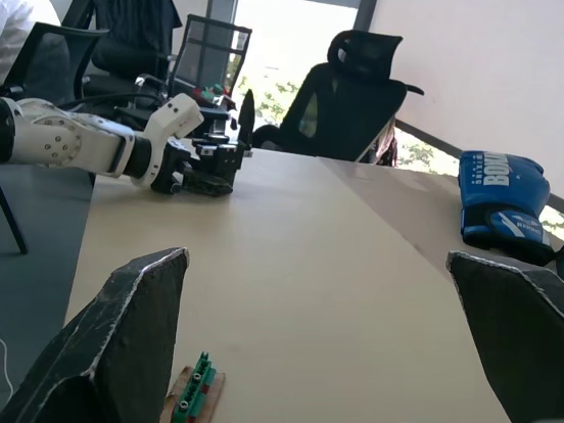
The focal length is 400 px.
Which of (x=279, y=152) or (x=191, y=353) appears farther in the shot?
(x=279, y=152)

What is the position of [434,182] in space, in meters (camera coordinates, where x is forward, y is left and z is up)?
(0.880, -0.342, 0.065)

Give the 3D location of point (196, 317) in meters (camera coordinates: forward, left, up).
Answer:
(0.313, 0.066, -0.083)

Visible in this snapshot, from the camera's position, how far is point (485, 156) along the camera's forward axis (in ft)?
2.374

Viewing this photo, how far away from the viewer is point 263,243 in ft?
1.471

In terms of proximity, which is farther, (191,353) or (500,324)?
(191,353)

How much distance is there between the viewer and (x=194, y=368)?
250 mm

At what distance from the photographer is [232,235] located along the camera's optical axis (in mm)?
447

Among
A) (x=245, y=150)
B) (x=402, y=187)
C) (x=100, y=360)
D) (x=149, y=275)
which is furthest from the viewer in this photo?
(x=402, y=187)

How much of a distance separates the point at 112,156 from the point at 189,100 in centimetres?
11.5

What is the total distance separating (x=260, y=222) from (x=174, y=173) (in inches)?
4.81

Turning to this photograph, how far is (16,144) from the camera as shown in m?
0.383

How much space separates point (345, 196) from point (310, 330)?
356 mm

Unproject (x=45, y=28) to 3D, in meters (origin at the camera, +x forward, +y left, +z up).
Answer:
(1.337, 0.783, 0.607)

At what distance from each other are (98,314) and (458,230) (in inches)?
25.94

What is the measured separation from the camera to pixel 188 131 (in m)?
0.504

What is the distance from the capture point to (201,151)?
1.683 ft

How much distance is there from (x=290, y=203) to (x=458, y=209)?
14.36 inches

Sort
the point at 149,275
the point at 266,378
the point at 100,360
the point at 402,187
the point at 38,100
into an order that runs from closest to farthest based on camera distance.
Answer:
the point at 100,360
the point at 149,275
the point at 266,378
the point at 38,100
the point at 402,187

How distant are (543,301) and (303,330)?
273mm

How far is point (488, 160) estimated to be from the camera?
71.4 cm

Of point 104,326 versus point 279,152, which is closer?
point 104,326

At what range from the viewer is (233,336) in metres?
0.302
